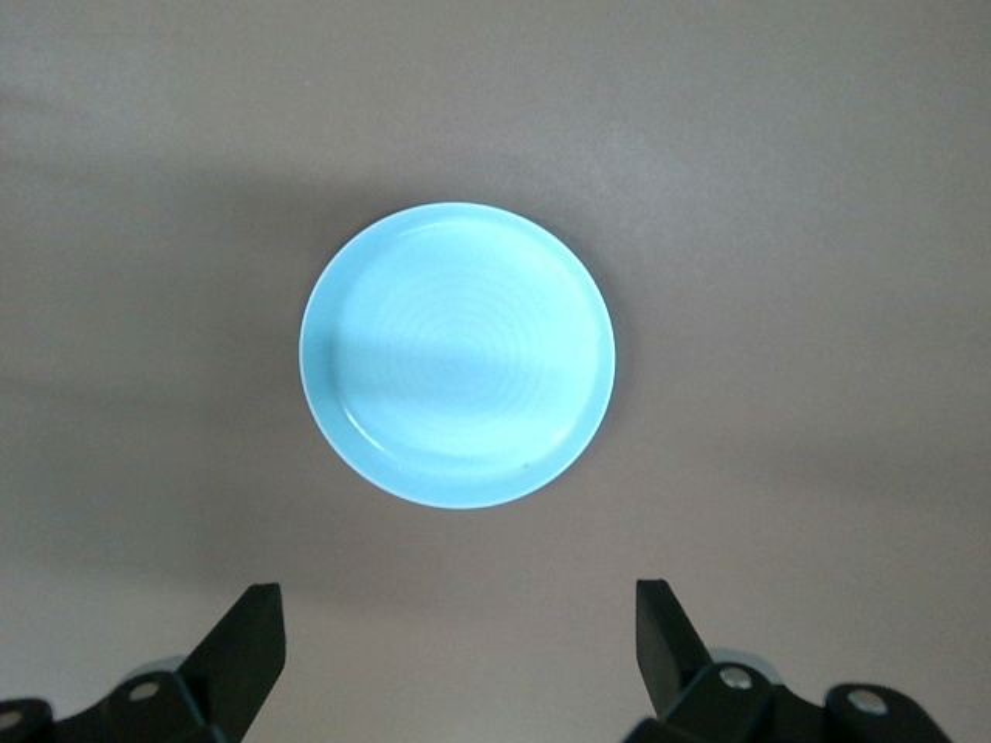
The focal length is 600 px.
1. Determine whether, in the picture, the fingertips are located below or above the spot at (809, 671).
In the picture, the fingertips are above the spot at (809, 671).
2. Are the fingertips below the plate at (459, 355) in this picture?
Yes.
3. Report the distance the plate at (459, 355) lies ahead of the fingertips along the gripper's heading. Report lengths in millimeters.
Approximately 213 millimeters.
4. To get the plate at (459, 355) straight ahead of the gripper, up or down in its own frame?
Move up.
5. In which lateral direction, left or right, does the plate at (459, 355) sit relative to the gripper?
It's left for the plate at (459, 355).
